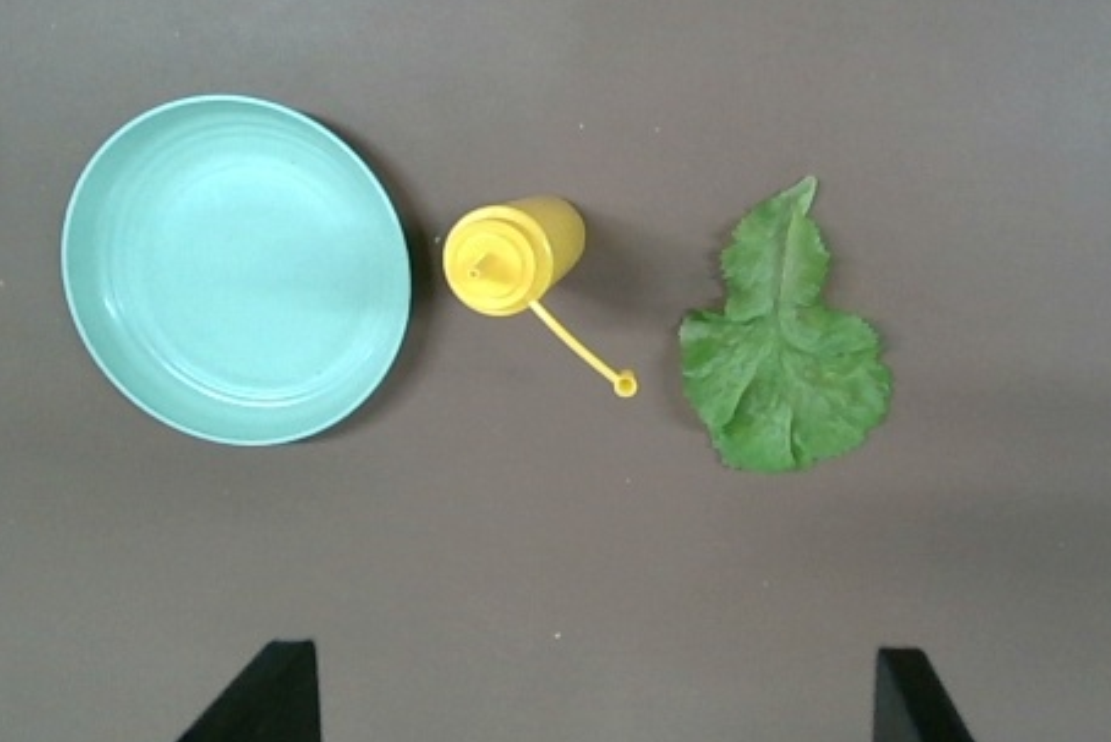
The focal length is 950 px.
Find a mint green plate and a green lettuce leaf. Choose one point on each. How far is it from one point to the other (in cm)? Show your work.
Mint green plate: at (236, 251), depth ≈ 54.6 cm
Green lettuce leaf: at (786, 373), depth ≈ 54.7 cm
Offset in the image plane ≈ 32.6 cm
Depth offset = 54.7 − 54.6 = 0.1 cm
Distance = √(offset in the image plane² + depth offset²) = √(32.6² + 0.1²) = 32.6 cm
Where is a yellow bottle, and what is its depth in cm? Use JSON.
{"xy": [507, 251], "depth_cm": 39.5}
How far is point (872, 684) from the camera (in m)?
0.592
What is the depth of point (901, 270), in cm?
54.3
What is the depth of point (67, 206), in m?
0.552
